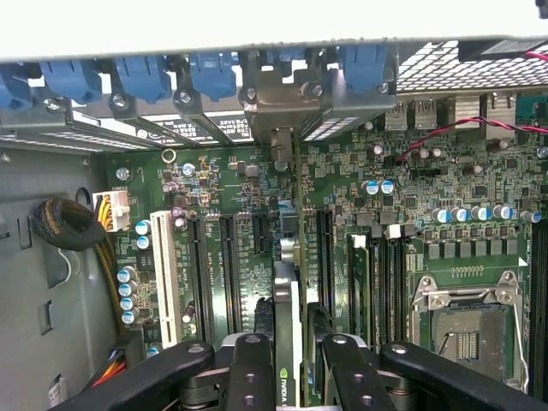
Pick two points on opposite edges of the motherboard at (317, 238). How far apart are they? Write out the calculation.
Physical size ≈ 26.7 cm
Endpoints: (130, 221), (532, 258)
Apparent size = √((532 - 130)² + (258 - 221)²) = 404 px
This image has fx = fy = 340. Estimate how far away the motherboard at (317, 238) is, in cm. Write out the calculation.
Distance from the camera = focal length × physical size / apparent size = 340 × 26.7 / 404 = 22.5 cm
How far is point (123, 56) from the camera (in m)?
0.065
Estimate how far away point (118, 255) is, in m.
0.217
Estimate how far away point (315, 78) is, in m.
0.102
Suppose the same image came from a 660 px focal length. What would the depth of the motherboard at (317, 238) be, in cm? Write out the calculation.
Distance from the camera = focal length × physical size / apparent size = 660 × 26.7 / 404 = 43.6 cm
